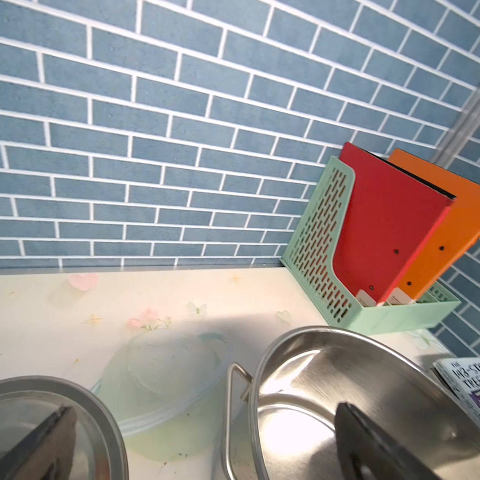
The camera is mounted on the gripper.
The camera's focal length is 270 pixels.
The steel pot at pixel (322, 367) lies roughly 0.32 meters from the fingertips.
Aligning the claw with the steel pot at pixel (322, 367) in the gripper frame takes 0.16 meters right and 0.20 meters down.
